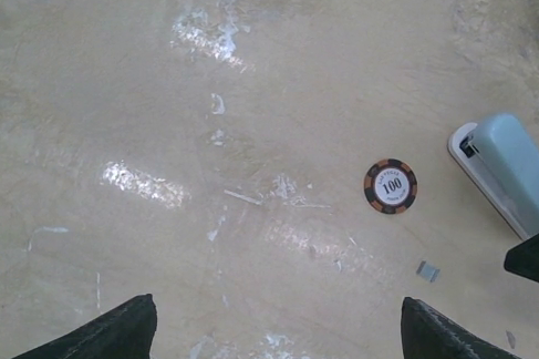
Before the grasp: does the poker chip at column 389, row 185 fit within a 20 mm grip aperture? no
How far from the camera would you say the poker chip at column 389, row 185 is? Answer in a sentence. The distance from the camera to the poker chip at column 389, row 185 is 342 mm.
